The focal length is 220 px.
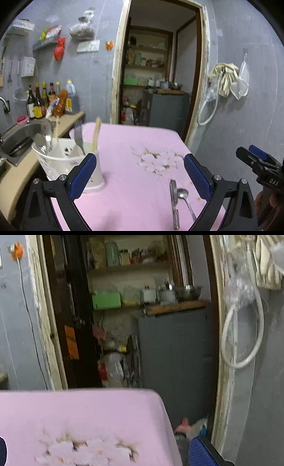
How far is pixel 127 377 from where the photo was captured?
1837 mm

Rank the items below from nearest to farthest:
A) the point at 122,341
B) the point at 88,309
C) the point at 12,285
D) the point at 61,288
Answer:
the point at 12,285 → the point at 61,288 → the point at 88,309 → the point at 122,341

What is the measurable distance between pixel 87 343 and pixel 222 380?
106.3cm

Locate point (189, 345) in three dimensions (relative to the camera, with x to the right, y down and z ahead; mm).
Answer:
(269, -33, 1205)

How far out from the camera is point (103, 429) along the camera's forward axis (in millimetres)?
421

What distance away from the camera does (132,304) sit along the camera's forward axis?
6.531 ft

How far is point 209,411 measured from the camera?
3.436 ft

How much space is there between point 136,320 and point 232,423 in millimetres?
734

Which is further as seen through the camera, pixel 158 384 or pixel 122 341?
pixel 122 341

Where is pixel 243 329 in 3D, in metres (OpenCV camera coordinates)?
(0.399, -0.089, 0.784)

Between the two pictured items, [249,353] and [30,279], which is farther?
[249,353]

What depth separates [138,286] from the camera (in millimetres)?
2069

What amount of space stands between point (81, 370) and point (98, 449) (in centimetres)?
127.3

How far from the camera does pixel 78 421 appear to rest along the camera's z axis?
0.45m

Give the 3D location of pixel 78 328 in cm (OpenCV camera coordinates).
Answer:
(-46.3, -16.6, 154.7)

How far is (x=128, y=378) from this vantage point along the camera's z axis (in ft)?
6.07

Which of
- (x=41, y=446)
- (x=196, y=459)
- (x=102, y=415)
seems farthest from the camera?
(x=102, y=415)

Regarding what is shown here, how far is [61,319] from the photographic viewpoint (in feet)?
2.99

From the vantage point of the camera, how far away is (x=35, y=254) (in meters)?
0.71

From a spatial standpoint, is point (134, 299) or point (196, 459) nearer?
point (196, 459)

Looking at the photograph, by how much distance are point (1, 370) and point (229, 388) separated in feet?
3.24

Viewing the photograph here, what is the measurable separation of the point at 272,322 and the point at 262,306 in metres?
0.06

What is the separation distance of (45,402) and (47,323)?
0.39m
